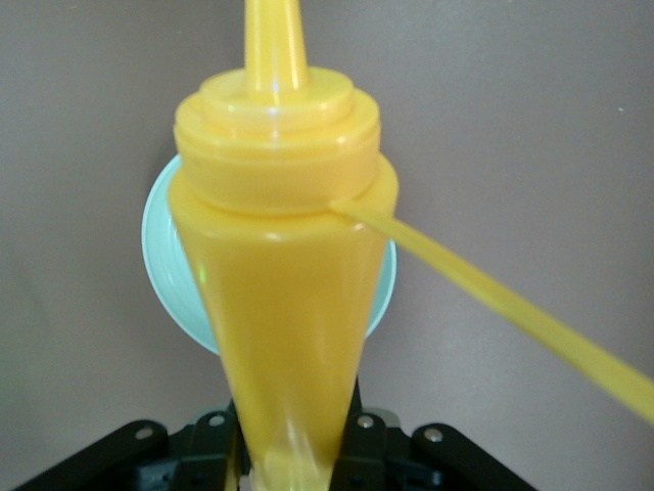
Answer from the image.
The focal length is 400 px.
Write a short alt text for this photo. A robot gripper holds a yellow squeeze bottle above a pale mint dish on a gray surface.
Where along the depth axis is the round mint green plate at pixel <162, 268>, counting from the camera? 32.8 cm
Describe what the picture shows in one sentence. A black gripper grasps a yellow plastic squeeze bottle with a yellow strap attached near its cap, partly hiding a round light mint dish on a plain gray surface.
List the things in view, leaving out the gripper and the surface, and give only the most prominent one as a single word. Bottle
